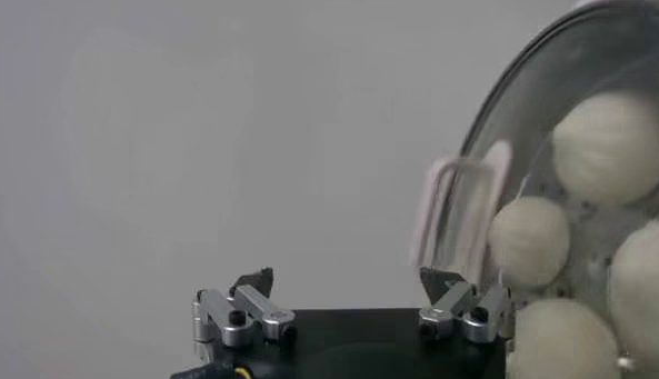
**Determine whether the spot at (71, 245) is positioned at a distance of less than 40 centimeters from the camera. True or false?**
false

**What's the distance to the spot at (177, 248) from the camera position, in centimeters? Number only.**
57.6

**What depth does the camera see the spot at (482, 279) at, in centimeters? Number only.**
35.0

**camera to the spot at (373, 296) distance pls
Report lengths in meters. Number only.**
0.578

